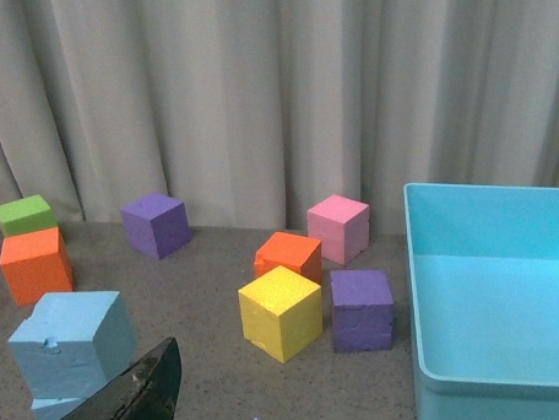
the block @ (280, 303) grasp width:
92 mm.
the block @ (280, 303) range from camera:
465 mm.
